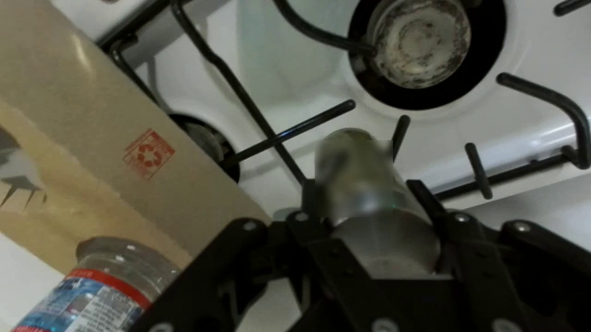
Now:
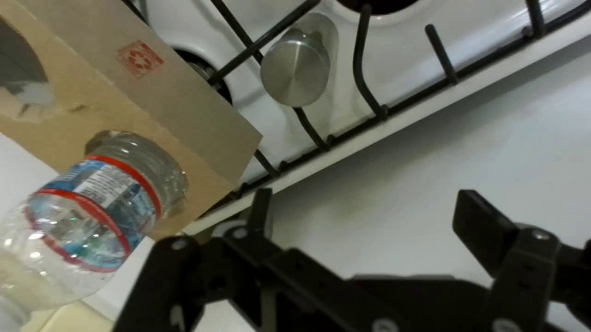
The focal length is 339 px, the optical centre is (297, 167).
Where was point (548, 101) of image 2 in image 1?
[576, 212]
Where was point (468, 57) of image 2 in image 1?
[502, 163]
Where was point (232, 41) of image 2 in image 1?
[246, 116]
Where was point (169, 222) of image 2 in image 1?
hidden
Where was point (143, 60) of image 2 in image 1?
[153, 155]
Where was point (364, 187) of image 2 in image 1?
hidden
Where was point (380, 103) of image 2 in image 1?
hidden
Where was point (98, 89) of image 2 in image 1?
[100, 199]
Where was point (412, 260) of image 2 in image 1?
out of view
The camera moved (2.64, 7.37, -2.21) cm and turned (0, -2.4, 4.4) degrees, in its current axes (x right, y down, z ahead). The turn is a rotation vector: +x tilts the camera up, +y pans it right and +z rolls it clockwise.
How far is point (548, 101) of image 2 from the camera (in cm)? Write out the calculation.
Match in image 1: (576, 212)
Lens distortion: small
Without the rotation = (576, 212) rotated by (0, 2.4, -4.4) degrees = (603, 191)
Disparity in y = 191 - 101 = 90 px
Pixels from centre = 191 - 167 = 24 px
Depth = (focal length * move down - pixels from centre * move ahead) / disparity = (339 * 7.37 - 24 * (-2.21)) / 90 = (2498.43 - (-53.04)) / 90 = 2551.47 / 90 = 28.3 cm
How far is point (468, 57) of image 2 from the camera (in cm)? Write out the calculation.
Match in image 1: (502, 163)
Lens distortion: small
Without the rotation = (502, 163) rotated by (0, 2.4, -4.4) degrees = (521, 146)
Disparity in y = 146 - 57 = 89 px
Pixels from centre = 146 - 167 = -21 px
Depth = (focal length * move down - pixels from centre * move ahead) / disparity = (339 * 7.37 - (-21) * (-2.21)) / 89 = (2498.43 - 46.41) / 89 = 2452.02 / 89 = 27.6 cm
